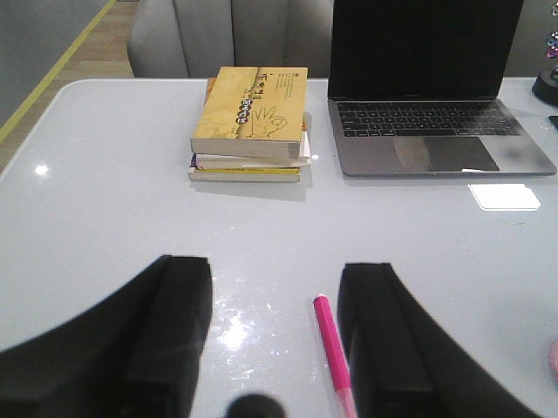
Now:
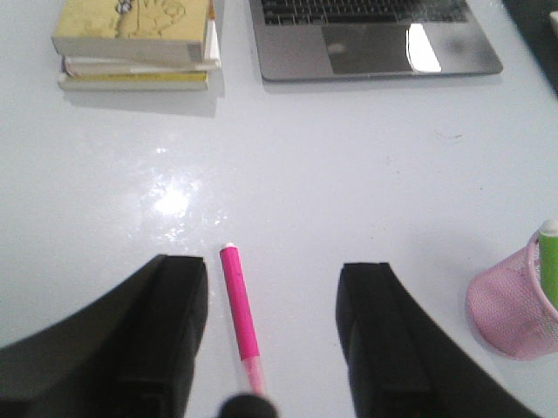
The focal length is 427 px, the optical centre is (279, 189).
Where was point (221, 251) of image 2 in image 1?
[314, 300]
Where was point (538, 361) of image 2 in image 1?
out of view
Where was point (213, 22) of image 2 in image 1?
[305, 132]
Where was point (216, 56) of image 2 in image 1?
[308, 155]
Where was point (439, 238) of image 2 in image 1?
[515, 306]
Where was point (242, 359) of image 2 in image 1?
[337, 391]
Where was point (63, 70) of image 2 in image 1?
[193, 165]
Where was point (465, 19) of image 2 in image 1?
[517, 133]
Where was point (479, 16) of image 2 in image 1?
[531, 132]
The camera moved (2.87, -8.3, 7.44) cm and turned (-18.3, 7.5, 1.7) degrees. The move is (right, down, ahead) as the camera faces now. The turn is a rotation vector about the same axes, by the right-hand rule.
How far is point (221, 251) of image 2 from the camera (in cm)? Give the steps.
Same point in image 1: (314, 300)
Lens distortion: small
Without the rotation = (314, 300) rotated by (18.3, -7.5, -1.7) degrees = (259, 161)
Parallax in y = 161 - 251 = -90 px
Pixels from centre = 161 - 189 = -28 px
Depth = (focal length * move down - pixels from centre * move ahead) / parallax = (427 * (-8.3) - (-28) * 7.44) / (-90) = (-3544.1 - (-208.32)) / (-90) = -3335.78 / (-90) = 37.1 cm
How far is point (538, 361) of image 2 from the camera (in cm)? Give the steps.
Same point in image 1: out of view, so can't triangulate
Depth by eye ~ 36.4 cm
